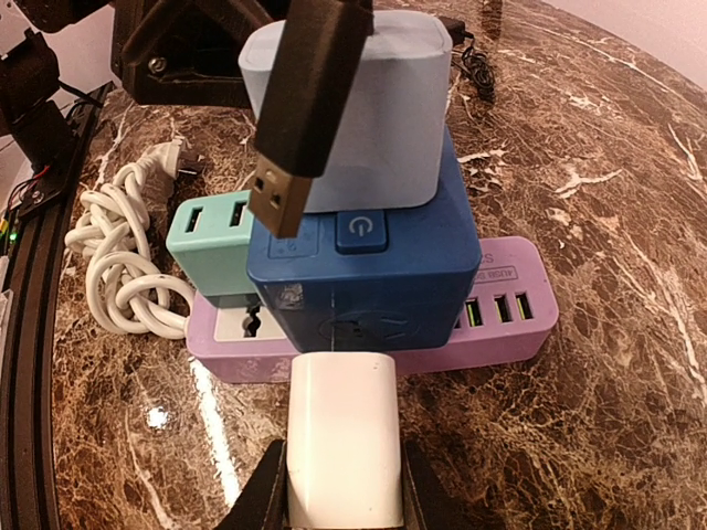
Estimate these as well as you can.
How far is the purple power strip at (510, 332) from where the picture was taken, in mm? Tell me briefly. Roughly 136 mm.
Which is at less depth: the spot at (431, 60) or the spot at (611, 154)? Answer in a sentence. The nearer one is the spot at (431, 60).
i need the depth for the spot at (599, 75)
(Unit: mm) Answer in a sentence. I'd say 301 mm.
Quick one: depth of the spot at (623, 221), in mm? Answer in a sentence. Its depth is about 193 mm.
